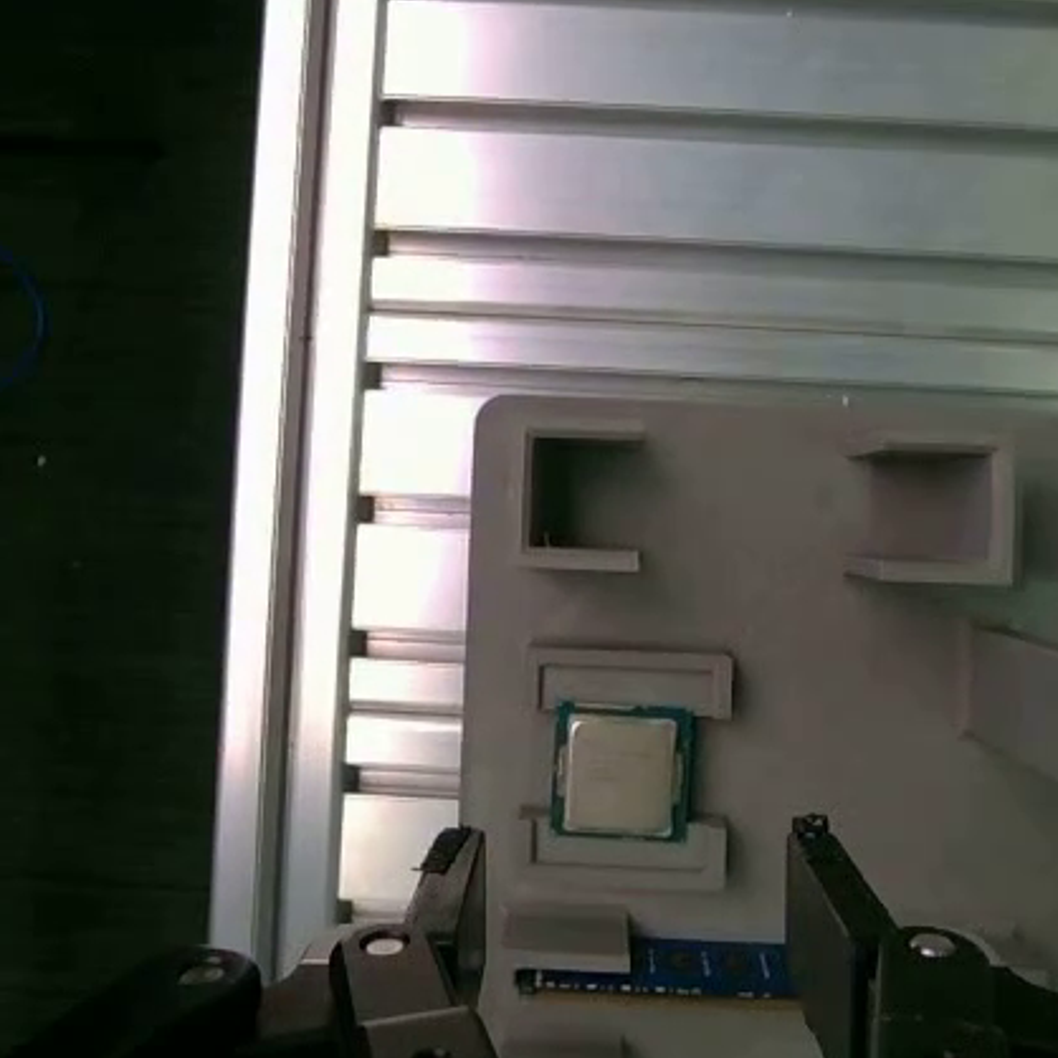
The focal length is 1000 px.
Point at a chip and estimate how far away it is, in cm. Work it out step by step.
Position in the image: (621, 775)
Edge pixels: (556, 767), (690, 774)
Size in pixels = √((690 − 556)² + (774 − 767)²) = 134 px
Real size ≈ 3.7 cm
Depth = focal length × real size ÷ size in pixels = 1000 × 3.7 ÷ 134 = 27.6 cm
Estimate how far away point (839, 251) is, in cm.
29.8
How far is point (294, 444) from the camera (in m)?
0.303
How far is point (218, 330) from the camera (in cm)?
115.6
